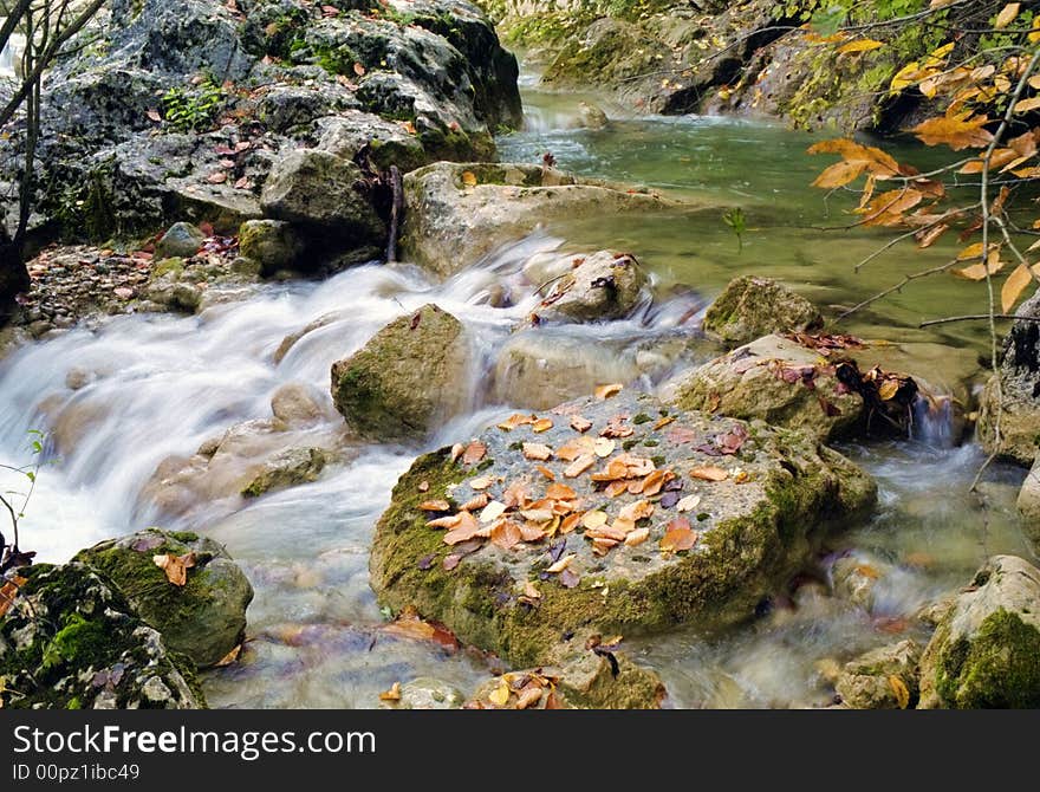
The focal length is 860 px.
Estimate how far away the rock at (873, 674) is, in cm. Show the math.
Edges: (835, 682), (918, 682)
Physical size ≈ 29.3 cm
Apparent size = 918 − 835 = 83 px
Distance = focal length × physical size / apparent size = 860 × 29.3 / 83 = 303.6 cm
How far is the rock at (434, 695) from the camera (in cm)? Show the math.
Edges: (400, 696), (464, 696)
Physical size ≈ 23.4 cm
Apparent size = 464 − 400 = 64 px
Distance = focal length × physical size / apparent size = 860 × 23.4 / 64 = 314.4 cm
